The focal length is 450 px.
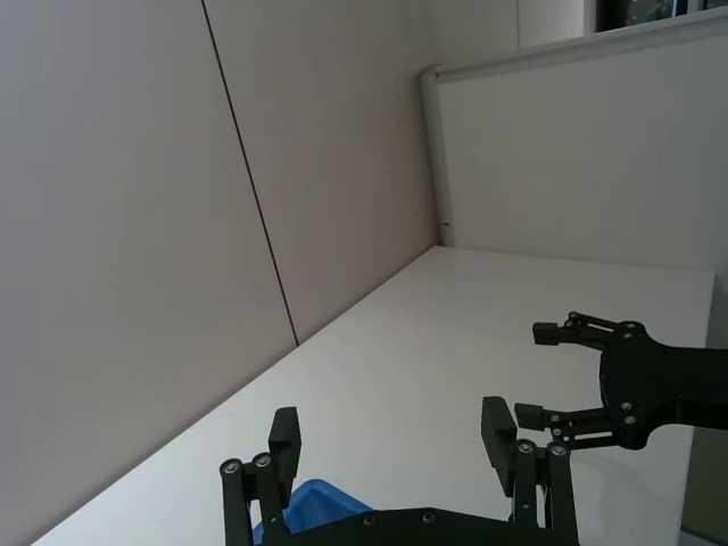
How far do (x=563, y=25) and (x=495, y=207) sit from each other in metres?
0.923

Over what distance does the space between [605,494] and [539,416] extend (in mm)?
168

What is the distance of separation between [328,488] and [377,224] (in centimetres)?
54.1

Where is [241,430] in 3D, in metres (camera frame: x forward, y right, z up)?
(0.540, -0.150, -0.199)

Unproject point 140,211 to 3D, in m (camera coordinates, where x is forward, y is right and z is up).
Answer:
(0.490, -0.248, 0.060)

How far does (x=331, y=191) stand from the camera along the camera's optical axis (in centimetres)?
72.4

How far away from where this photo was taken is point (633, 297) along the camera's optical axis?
0.641 metres

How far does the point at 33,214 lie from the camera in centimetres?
41.2

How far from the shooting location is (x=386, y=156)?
82.3 centimetres

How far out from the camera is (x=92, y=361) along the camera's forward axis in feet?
1.528

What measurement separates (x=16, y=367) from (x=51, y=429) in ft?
0.245

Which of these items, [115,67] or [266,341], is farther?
[266,341]

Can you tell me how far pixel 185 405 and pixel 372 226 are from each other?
43.0cm

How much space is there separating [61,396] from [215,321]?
0.183m

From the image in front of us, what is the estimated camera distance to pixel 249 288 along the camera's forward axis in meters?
0.617

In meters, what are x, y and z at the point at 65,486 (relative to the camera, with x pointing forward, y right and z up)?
(0.457, -0.310, -0.227)

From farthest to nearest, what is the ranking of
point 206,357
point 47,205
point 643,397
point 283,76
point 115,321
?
point 283,76 > point 206,357 > point 115,321 > point 47,205 > point 643,397

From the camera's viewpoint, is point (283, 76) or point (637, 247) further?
point (637, 247)

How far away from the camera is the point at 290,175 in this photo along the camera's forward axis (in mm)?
652

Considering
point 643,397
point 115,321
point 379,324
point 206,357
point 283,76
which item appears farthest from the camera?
point 379,324

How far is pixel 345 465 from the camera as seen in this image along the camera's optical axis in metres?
0.463

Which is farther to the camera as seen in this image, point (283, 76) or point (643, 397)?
point (283, 76)

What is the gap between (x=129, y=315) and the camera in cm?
49.2
